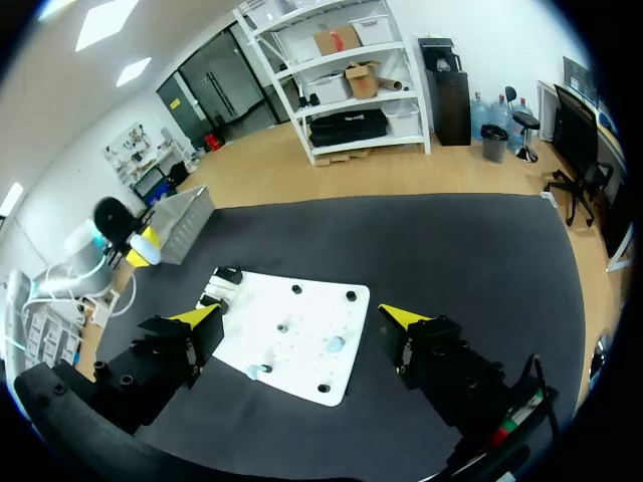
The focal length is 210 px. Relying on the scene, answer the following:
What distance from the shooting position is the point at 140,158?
3.05 metres

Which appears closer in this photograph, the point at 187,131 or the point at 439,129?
the point at 439,129

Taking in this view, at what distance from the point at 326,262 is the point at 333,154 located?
1.89 metres

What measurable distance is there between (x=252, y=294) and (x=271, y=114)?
3.96 metres

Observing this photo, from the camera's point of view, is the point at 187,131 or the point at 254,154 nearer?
the point at 254,154

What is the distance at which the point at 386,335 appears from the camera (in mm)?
90

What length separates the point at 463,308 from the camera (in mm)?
197

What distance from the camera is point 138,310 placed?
0.42 m

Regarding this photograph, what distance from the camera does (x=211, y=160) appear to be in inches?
152.08

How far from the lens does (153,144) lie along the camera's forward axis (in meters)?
3.28

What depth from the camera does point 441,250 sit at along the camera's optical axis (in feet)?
0.85

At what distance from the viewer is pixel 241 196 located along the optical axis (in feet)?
7.29

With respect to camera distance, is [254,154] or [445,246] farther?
[254,154]

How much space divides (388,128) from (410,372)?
2.06 metres

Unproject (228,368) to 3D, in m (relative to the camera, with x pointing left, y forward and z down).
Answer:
(0.119, 0.257, 0.200)

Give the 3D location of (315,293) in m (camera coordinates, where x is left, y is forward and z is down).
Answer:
(-0.011, 0.291, 0.083)

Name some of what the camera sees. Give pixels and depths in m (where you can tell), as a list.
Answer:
- grey box [181, 213]
- board [301, 306]: 0.285 m

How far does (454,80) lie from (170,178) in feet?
15.05
